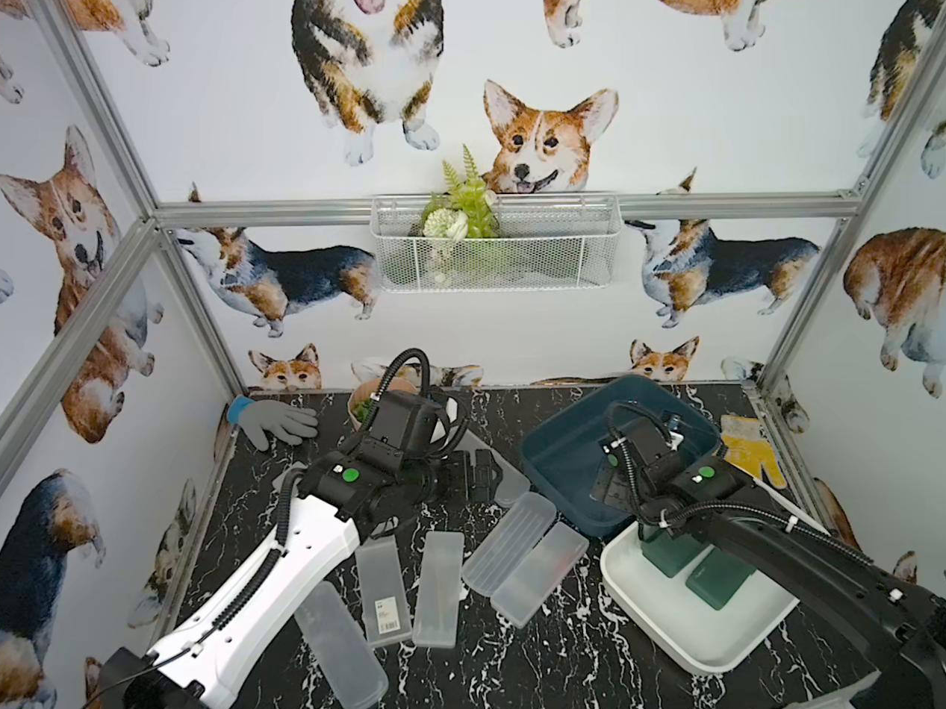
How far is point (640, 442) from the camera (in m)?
0.626
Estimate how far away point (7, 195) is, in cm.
66.3
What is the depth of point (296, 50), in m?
0.787
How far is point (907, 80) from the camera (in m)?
0.822
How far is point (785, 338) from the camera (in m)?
1.167
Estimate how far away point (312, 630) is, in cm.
88.9
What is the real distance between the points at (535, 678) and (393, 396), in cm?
52.1
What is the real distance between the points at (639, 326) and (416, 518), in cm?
60.2
